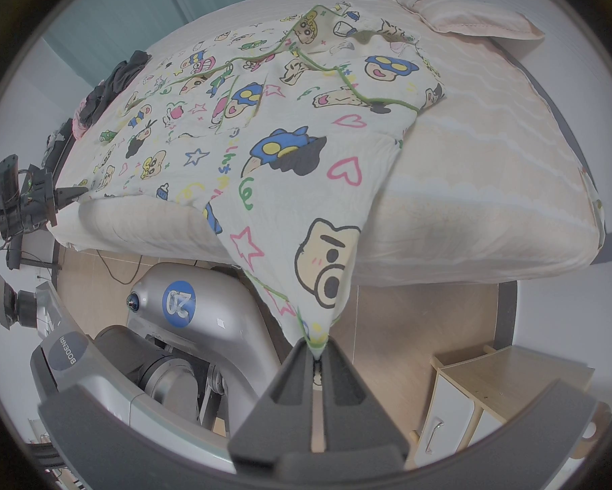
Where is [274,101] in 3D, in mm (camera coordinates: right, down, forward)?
(-29, -128, 128)

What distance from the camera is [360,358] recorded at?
1.542 ft

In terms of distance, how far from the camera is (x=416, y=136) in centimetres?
12.2

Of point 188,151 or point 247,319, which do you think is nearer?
point 188,151

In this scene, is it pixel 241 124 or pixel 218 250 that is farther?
pixel 218 250

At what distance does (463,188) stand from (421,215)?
50 millimetres

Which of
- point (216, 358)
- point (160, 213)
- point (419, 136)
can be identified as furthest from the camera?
point (216, 358)

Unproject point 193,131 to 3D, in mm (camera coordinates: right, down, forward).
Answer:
(-117, -116, 142)

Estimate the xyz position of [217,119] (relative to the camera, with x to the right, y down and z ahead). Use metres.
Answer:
(-0.088, -0.123, 0.139)

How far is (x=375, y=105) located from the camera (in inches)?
4.36

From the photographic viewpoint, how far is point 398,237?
0.428ft

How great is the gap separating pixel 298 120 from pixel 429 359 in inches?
28.18

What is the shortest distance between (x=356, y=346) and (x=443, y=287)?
355 mm

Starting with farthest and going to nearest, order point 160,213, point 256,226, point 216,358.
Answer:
1. point 216,358
2. point 160,213
3. point 256,226

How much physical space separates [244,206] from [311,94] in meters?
0.12

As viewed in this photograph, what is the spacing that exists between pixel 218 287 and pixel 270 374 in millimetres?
193

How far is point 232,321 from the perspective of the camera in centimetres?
29.2

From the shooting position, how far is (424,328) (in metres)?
0.46

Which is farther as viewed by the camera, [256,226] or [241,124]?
[241,124]

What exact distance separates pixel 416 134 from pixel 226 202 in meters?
0.17

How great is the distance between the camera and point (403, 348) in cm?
46.1

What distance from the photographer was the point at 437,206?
0.379 ft

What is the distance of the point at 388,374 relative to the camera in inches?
17.61
